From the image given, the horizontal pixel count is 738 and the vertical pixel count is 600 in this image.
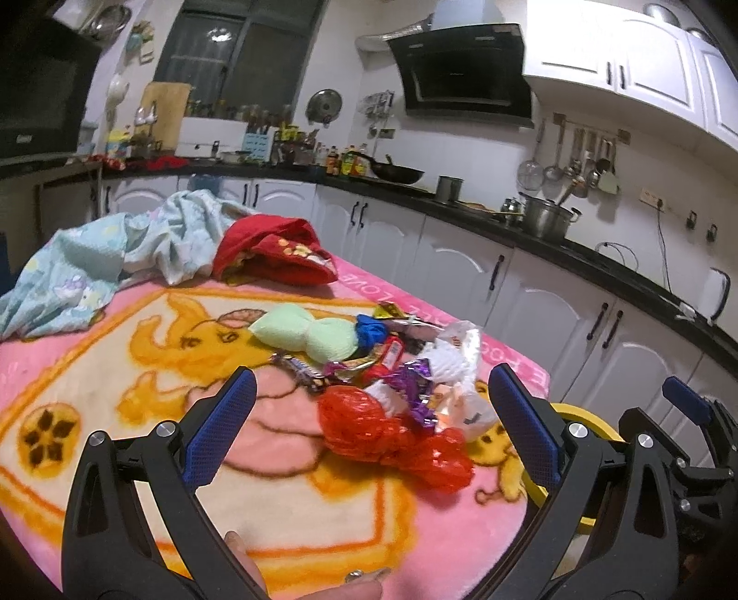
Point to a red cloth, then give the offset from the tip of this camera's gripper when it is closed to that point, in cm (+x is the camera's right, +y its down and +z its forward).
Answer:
[272, 254], offset (-16.2, -10.0, 32.7)

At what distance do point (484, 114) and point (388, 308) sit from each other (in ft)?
4.793

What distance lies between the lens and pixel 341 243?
1524mm

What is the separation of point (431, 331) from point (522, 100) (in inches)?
54.54

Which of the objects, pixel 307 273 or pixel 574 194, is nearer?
pixel 307 273

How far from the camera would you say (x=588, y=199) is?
3.311 ft

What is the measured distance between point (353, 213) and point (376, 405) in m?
1.319

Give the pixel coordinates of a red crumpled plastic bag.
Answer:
(392, 434)

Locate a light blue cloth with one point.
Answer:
(92, 268)

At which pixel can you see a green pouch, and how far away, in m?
(309, 333), 0.334 m

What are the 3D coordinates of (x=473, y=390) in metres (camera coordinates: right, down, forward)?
(0.113, 0.105, 0.281)

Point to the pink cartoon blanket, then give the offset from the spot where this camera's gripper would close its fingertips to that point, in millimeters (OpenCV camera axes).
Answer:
(139, 360), offset (-260, 41, 106)

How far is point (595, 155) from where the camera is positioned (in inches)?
35.76

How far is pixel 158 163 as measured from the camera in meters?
0.963

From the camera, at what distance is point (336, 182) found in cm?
149.2

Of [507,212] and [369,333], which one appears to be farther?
[507,212]

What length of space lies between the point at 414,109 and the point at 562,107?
95.7 cm

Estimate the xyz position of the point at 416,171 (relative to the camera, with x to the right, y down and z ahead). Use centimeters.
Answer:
(25.6, -65.8, 143.0)

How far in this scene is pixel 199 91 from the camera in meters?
1.328

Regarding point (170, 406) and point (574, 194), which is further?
point (574, 194)

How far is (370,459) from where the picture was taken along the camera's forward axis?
0.643 ft

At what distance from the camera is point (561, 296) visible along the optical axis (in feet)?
2.436
